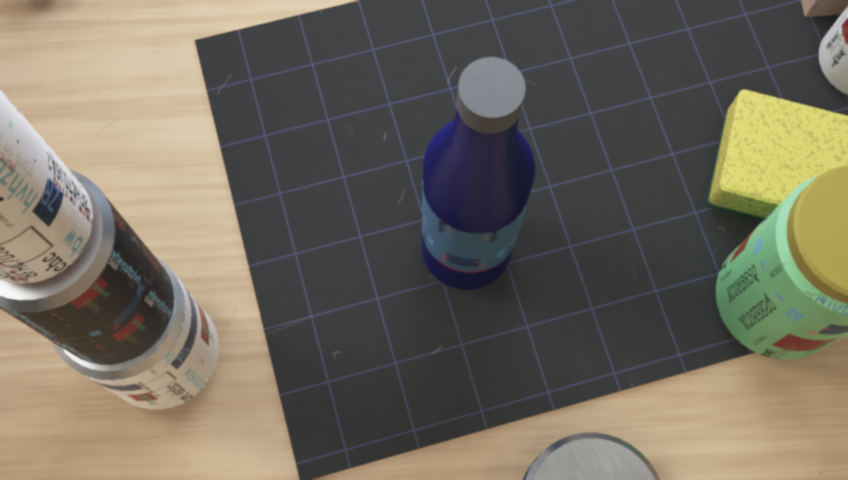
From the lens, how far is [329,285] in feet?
2.171

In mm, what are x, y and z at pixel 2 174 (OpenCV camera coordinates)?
(-142, -22, 341)

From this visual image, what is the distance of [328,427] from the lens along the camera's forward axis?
0.633 m

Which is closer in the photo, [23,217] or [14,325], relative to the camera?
[23,217]

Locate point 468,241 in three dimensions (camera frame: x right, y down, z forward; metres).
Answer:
(0.025, 0.001, 0.566)

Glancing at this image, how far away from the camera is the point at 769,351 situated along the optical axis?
0.632m

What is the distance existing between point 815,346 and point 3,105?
18.66 inches

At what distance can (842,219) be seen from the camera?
0.529 m

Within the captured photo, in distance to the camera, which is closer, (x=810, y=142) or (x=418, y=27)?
(x=810, y=142)

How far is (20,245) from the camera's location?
38.1 centimetres

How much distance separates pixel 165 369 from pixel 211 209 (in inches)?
6.03

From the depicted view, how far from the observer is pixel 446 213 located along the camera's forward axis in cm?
53.8

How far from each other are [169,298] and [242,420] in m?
0.135

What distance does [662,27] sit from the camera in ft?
2.375

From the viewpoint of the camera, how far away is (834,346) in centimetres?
65.4

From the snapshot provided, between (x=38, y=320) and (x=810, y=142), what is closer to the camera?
(x=38, y=320)

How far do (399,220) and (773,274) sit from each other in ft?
0.795
